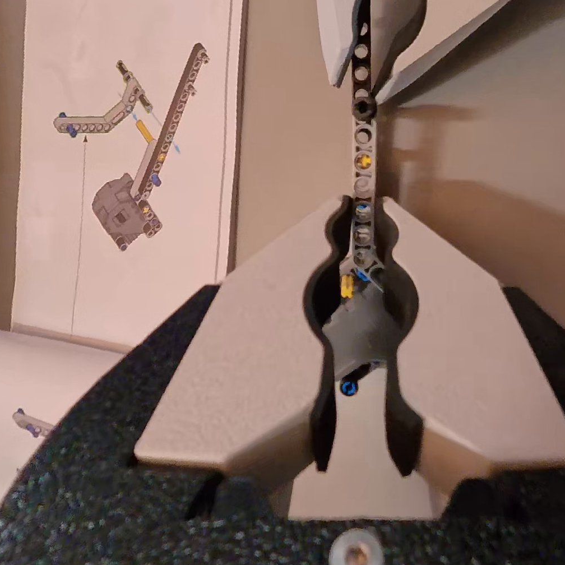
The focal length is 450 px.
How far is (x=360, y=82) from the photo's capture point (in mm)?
159

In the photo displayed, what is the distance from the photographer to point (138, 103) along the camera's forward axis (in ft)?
0.77

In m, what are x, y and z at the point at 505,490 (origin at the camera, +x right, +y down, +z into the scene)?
(0.031, 0.028, 0.059)

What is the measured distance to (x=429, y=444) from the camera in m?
0.07

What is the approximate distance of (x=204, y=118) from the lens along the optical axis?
8.61 inches

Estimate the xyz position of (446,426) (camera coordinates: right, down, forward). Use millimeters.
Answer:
(25, 22, 66)

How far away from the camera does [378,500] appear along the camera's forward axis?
0.657 feet

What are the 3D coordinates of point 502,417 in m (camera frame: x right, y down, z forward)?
(0.034, 0.021, 0.066)

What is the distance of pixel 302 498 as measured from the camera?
215 mm

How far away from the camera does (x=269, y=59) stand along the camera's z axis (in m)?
0.21

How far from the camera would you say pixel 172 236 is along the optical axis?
0.756 ft

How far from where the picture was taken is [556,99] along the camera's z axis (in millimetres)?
156
